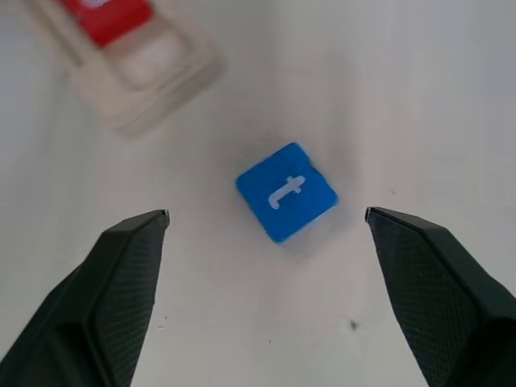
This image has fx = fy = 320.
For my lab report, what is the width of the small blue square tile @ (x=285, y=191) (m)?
0.035 m
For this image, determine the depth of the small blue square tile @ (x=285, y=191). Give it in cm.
14.7 cm
